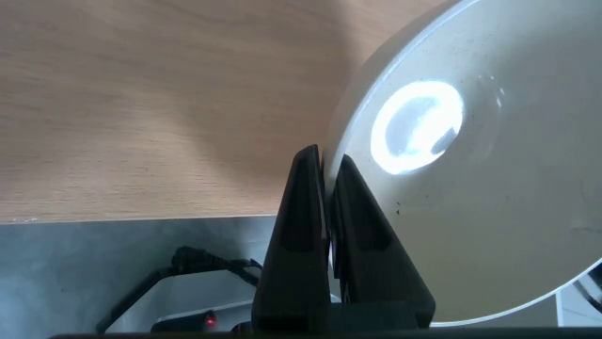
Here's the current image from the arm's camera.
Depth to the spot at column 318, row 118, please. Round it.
It's roughly 19 cm from the lens.
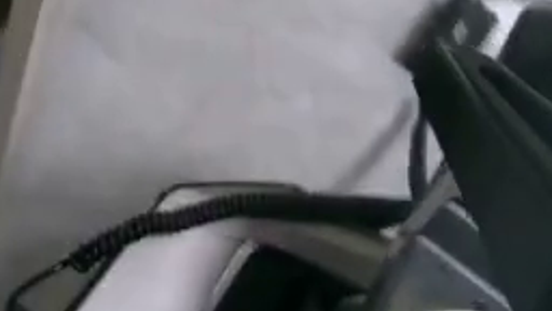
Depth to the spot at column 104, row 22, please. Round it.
It's roughly 97 cm from the lens.
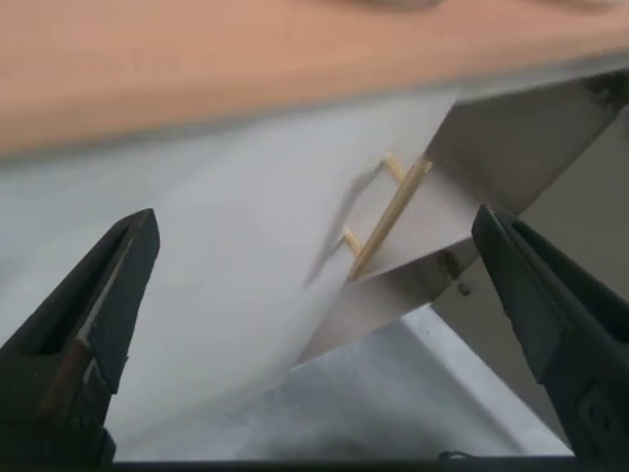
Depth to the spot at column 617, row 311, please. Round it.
It's roughly 9 cm from the lens.
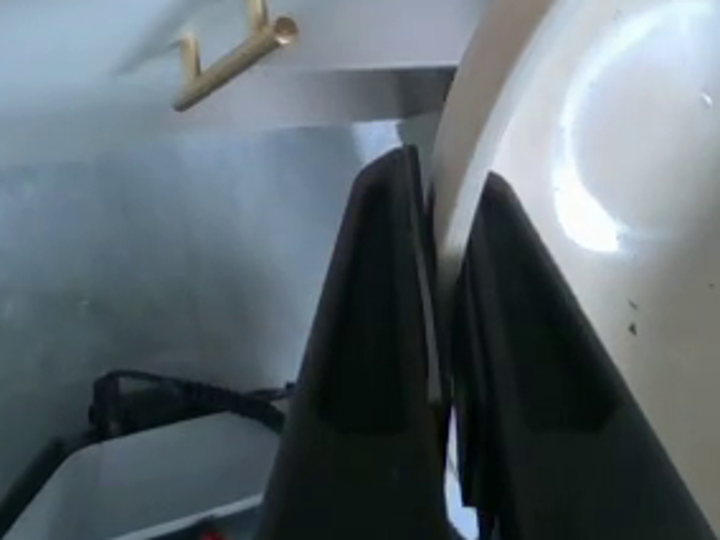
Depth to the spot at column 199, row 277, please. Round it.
It's roughly 100 cm from the lens.
